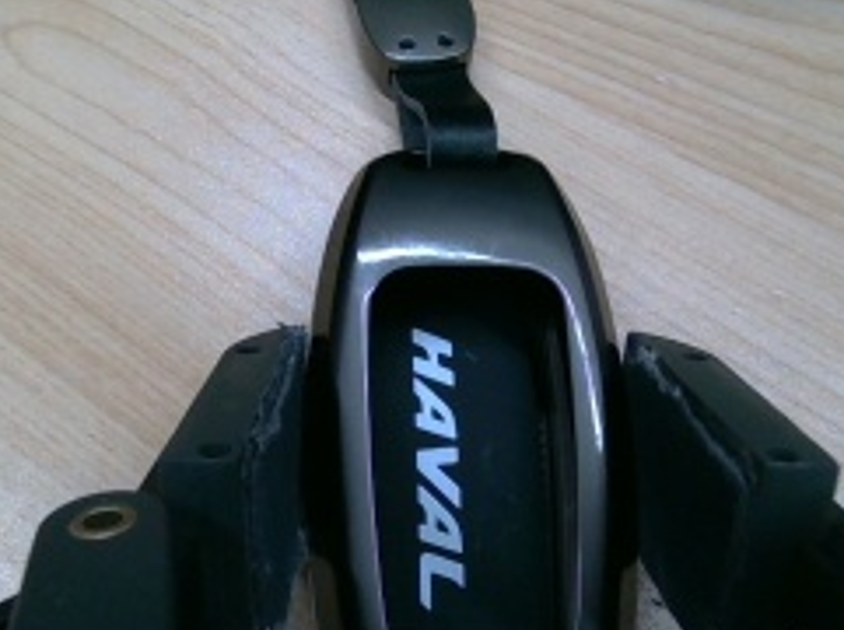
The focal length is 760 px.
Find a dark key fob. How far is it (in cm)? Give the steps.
Position in the image: (471, 530)
Opposite edges: (310, 474), (611, 465)
Apparent size = sqrt((611 - 310)^2 + (474 - 465)^2) = 301 px
True size: about 3.3 cm
Depth = focal length * true size / apparent size = 760 * 3.3 / 301 = 8.3 cm
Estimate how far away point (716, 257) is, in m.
0.125
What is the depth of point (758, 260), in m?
0.124
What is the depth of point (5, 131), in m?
0.134
